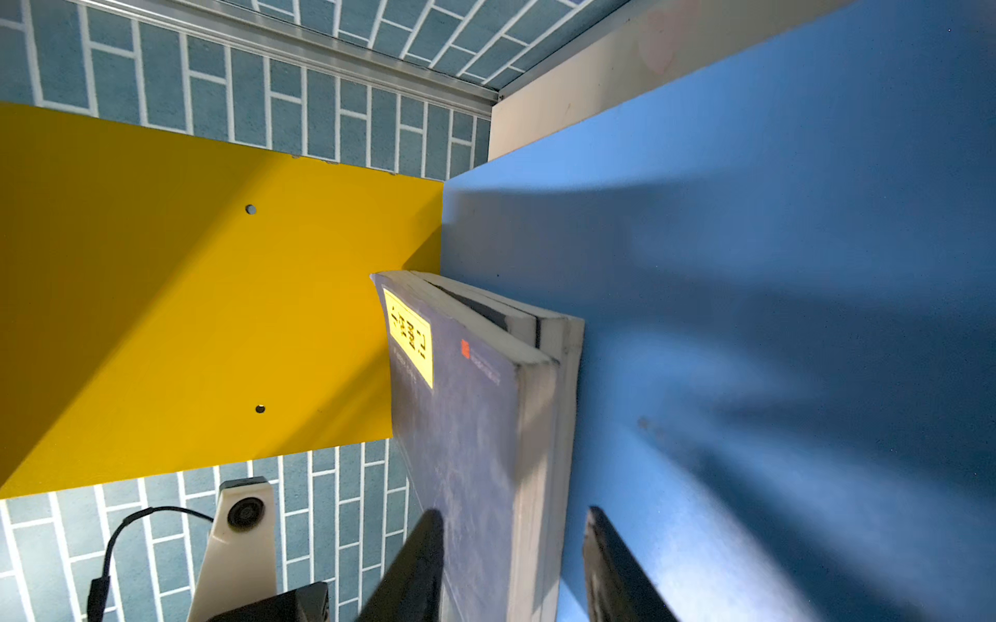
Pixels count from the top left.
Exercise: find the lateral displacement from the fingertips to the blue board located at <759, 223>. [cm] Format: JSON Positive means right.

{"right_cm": 5.9}

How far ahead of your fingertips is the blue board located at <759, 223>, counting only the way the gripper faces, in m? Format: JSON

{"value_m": 0.020}

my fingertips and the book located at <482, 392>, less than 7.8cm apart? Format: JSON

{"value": true}

